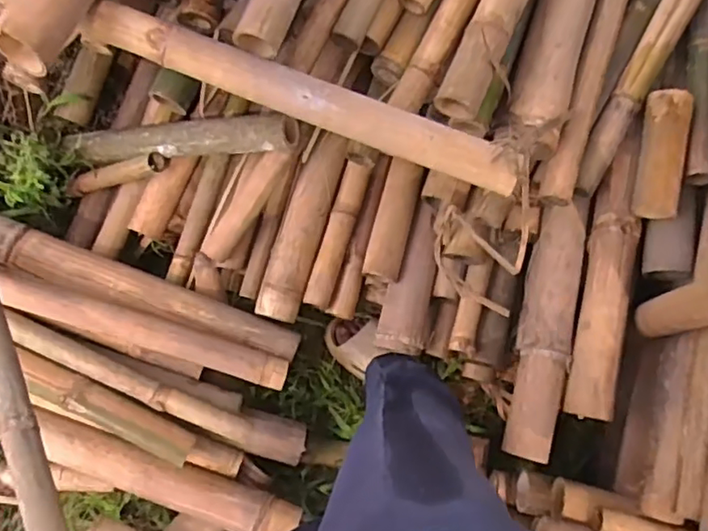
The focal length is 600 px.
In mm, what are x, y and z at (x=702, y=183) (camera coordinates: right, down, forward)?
(506, -118, 879)

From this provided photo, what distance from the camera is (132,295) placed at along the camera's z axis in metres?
0.985

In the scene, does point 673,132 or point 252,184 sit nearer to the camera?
point 673,132

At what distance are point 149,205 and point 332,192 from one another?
32.5cm

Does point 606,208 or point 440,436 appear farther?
point 606,208

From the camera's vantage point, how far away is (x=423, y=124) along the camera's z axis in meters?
0.677

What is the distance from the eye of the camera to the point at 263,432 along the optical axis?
103.9cm

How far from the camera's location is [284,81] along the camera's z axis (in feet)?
2.239

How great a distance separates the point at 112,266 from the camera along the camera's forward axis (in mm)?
1014

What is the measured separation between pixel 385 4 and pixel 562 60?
0.256m

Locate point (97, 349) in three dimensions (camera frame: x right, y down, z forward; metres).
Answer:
(-0.417, 0.136, 0.978)

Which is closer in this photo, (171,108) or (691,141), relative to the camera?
(691,141)

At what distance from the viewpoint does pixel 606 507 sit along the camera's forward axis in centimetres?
90.3

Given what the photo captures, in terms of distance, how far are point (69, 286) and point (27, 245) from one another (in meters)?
0.100

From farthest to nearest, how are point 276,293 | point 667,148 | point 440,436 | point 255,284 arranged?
1. point 255,284
2. point 276,293
3. point 667,148
4. point 440,436

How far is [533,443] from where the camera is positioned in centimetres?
86.6

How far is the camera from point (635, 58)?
0.898m

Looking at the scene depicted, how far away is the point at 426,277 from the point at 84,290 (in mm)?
553

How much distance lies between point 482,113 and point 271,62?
0.940 feet

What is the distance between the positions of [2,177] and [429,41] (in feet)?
2.501

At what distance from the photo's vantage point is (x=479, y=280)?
99.7 centimetres

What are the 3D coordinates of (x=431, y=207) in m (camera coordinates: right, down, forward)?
(0.127, -0.095, 0.988)

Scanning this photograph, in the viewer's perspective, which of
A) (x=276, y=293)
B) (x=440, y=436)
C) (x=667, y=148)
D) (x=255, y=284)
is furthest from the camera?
(x=255, y=284)
